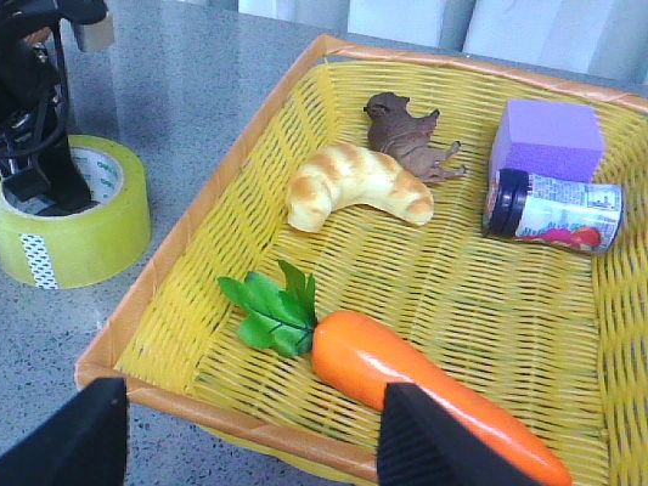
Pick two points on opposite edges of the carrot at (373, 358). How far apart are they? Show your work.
True size: about 18.8 cm
Opposite edges: (222, 278), (556, 455)
Size in the image = sqrt((556 - 222)^2 + (455 - 278)^2) = 378 px
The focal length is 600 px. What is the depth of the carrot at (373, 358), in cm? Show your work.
Distance from the camera = focal length * true size / size in the image = 600 * 18.8 / 378 = 29.8 cm
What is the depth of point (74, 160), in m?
0.431
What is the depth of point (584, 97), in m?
0.473
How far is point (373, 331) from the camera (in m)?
0.318
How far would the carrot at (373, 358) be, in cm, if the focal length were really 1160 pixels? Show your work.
Distance from the camera = focal length * true size / size in the image = 1160 * 18.8 / 378 = 57.7 cm
